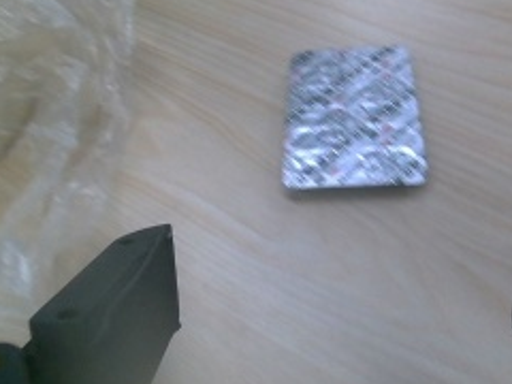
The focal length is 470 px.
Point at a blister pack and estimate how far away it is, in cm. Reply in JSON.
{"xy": [355, 120], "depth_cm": 20.9}
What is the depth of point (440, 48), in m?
0.237
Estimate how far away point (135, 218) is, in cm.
19.5
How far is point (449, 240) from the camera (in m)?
0.176
